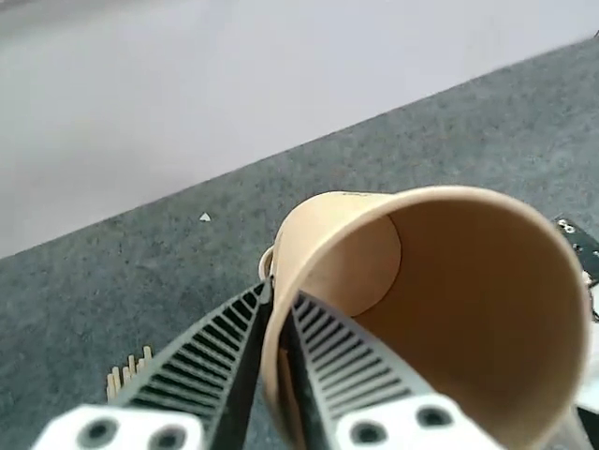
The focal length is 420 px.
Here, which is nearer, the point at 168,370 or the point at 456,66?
the point at 168,370

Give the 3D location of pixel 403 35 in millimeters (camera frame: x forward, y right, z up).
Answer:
(431, 107, 193)

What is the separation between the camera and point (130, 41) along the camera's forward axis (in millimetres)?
325

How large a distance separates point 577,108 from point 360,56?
26.8 cm

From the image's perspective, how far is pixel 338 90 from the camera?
452mm

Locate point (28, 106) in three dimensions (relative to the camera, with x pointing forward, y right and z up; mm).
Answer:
(332, -211, 93)

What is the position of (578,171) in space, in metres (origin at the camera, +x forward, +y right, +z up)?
(0.440, 0.291, 0.056)

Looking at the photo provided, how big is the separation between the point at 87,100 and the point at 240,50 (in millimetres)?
133

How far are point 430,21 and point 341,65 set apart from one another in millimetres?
103

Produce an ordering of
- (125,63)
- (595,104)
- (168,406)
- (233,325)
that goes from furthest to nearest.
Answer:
1. (595,104)
2. (125,63)
3. (233,325)
4. (168,406)

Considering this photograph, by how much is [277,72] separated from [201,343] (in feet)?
1.13

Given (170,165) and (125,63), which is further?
(170,165)

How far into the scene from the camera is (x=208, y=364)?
0.10m

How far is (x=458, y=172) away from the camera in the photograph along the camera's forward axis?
45.2 centimetres

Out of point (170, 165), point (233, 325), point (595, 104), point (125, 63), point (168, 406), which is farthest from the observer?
point (595, 104)

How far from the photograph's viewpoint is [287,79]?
41.3 cm

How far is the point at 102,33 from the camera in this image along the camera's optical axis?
0.31m

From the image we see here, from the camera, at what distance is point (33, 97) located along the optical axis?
1.074 ft

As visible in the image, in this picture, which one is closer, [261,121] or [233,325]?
[233,325]

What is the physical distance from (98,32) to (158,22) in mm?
44

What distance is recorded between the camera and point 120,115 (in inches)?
14.55

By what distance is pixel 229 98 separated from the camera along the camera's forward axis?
403mm

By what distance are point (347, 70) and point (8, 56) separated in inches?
11.52
